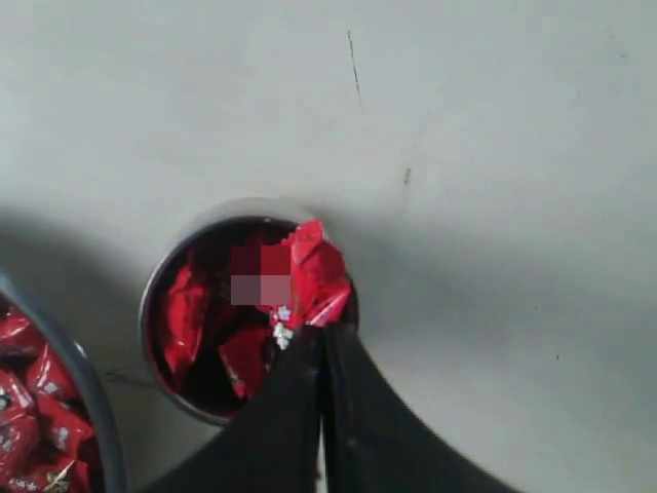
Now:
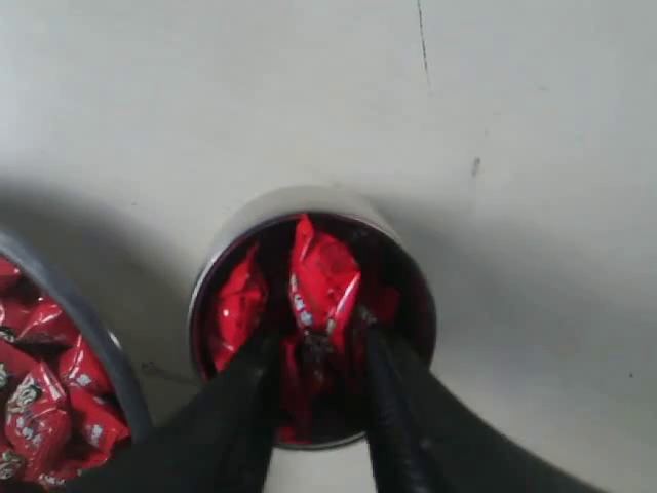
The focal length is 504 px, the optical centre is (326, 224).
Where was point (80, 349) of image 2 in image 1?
[47, 359]
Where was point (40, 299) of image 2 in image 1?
[8, 314]
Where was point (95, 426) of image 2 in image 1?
[62, 429]
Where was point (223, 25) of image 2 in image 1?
[171, 58]
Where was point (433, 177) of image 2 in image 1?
[368, 187]
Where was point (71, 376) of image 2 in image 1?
[39, 385]
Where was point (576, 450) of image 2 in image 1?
[513, 430]
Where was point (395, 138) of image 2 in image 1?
[332, 153]
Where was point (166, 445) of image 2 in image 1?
on the gripper
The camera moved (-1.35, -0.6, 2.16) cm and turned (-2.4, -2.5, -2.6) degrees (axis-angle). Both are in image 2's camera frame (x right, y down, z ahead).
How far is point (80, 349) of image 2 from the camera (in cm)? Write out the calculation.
Same point in image 1: (47, 359)
Lens distortion: small
Without the rotation = (47, 359) rotated by (2.4, 2.5, 2.6) degrees = (72, 322)
Parallax in y = 322 − 349 = -27 px
Pixels from centre = 322 − 224 = 98 px
Depth = (focal length × move down − pixels from centre × move ahead) / parallax = (504 × (-0.6) − 98 × 2.16) / (-27) = (-302.4 − 211.68) / (-27) = -514.08 / (-27) = 19.0 cm
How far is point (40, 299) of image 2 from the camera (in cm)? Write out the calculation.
Same point in image 1: (8, 314)
Lens distortion: small
Without the rotation = (8, 314) rotated by (2.4, 2.5, 2.6) degrees = (37, 277)
Parallax in y = 277 − 299 = -22 px
Pixels from centre = 277 − 224 = 53 px
Depth = (focal length × move down − pixels from centre × move ahead) / parallax = (504 × (-0.6) − 53 × 2.16) / (-22) = (-302.4 − 114.48) / (-22) = -416.88 / (-22) = 18.9 cm
